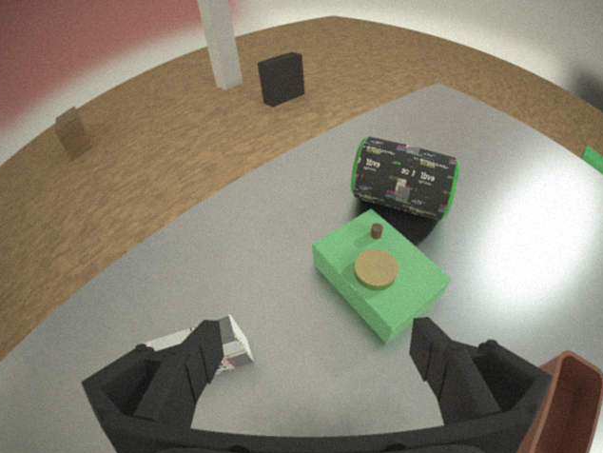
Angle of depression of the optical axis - 48°
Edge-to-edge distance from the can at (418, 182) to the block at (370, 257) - 21 mm
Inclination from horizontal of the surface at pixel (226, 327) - 2°
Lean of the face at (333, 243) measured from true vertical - 90°
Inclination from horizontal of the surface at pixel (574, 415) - 90°
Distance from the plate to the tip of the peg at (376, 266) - 8 mm
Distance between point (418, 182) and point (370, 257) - 99 mm
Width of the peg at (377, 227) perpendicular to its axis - 11 mm
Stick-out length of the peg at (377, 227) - 11 mm
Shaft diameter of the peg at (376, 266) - 37 mm
